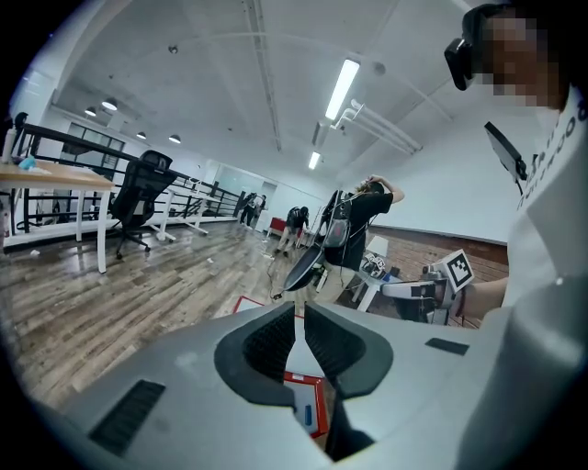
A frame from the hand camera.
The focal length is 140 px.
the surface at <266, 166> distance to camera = 487.7 cm
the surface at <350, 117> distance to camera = 171.7 cm
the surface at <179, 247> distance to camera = 165.2 cm
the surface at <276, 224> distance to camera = 464.8 cm
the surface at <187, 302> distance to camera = 93.6 cm
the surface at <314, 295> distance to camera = 205.4 cm
